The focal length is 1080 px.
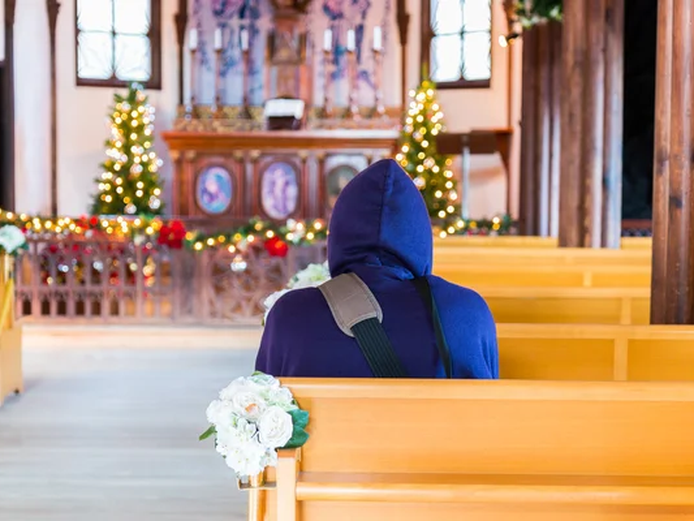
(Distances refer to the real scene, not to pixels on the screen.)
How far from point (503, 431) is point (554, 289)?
2469mm

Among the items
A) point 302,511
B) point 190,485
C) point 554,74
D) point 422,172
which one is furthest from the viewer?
point 422,172

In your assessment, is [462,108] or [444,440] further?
[462,108]

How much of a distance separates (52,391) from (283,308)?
15.6 ft

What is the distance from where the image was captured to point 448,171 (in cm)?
1571

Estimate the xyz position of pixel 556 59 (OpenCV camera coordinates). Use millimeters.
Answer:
(2394, -2297, 12257)

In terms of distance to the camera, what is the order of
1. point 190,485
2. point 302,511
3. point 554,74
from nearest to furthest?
point 302,511
point 190,485
point 554,74

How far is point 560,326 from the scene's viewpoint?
12.0 feet

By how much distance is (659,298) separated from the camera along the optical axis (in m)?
4.59

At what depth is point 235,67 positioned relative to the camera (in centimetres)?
1763

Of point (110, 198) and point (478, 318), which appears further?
point (110, 198)

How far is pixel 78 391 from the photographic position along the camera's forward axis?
692cm

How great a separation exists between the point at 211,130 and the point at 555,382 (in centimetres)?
1384

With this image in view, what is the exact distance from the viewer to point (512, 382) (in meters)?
2.29

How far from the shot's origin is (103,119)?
56.6 feet

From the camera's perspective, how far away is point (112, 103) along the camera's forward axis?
17211mm

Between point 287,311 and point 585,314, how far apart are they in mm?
2564

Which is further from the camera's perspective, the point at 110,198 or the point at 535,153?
the point at 110,198

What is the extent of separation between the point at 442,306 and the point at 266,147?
13517 mm

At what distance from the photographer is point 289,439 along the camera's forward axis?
86.6 inches

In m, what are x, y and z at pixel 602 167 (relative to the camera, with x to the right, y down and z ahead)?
(1.95, -0.71, 8.21)

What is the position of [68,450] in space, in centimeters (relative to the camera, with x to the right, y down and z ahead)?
(-135, 92, 523)

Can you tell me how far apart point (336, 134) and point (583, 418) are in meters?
13.4
